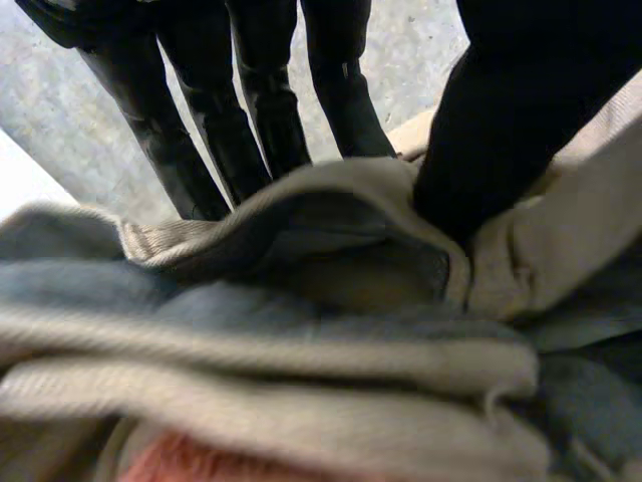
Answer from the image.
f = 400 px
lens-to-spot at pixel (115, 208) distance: 44.9 centimetres.
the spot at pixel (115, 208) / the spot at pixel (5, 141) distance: 13.4 centimetres.
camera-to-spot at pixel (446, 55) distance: 44.1 centimetres.
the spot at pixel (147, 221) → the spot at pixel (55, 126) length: 14.4 centimetres.
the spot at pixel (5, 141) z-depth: 42.9 centimetres.
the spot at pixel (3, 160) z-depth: 42.2 centimetres.
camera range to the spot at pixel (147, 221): 45.2 centimetres.
